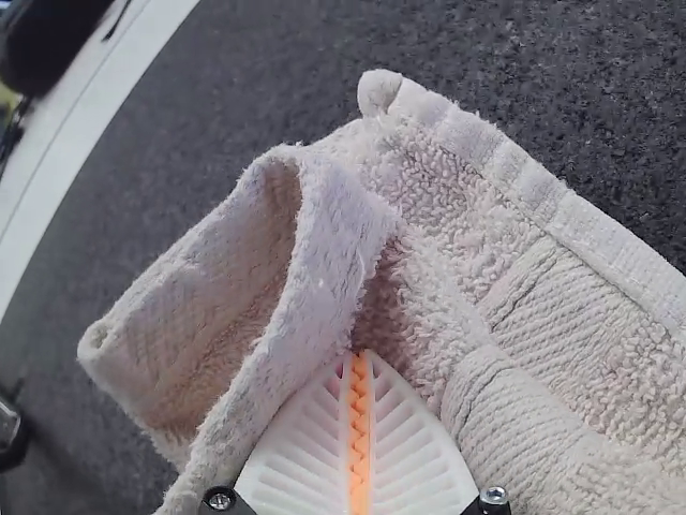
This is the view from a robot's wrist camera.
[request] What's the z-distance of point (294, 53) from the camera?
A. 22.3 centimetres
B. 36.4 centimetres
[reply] A. 22.3 centimetres
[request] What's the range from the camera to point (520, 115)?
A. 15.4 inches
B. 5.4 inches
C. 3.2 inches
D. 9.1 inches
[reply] B. 5.4 inches
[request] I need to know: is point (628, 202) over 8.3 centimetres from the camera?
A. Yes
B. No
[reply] A. Yes
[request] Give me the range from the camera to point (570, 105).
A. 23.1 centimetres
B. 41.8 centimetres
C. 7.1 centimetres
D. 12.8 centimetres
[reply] D. 12.8 centimetres
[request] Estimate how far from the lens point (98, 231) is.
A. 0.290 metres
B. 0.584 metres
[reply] A. 0.290 metres
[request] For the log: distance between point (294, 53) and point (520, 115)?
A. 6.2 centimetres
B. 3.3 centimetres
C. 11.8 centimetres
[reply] C. 11.8 centimetres
